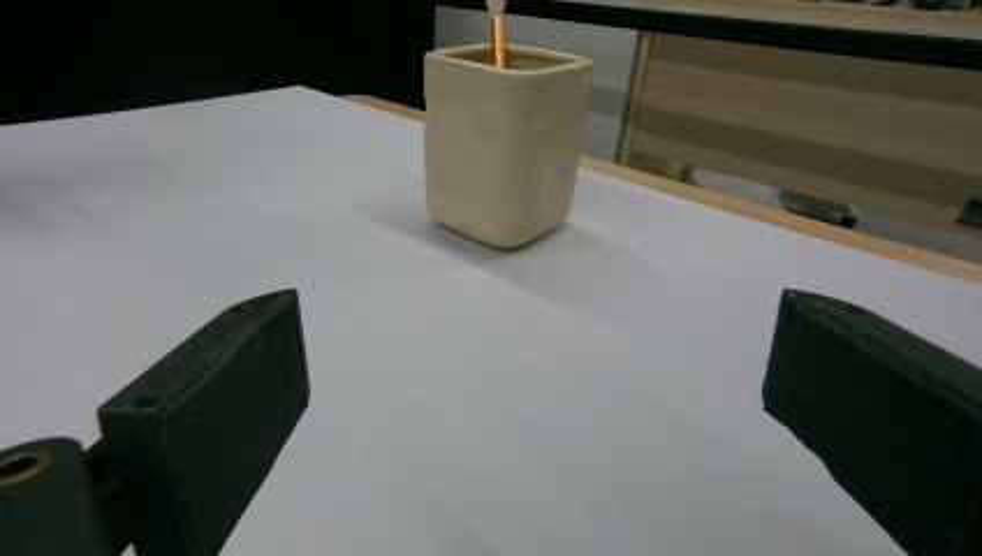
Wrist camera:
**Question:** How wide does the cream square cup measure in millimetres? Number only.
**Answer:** 97

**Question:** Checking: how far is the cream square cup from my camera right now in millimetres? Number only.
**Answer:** 263

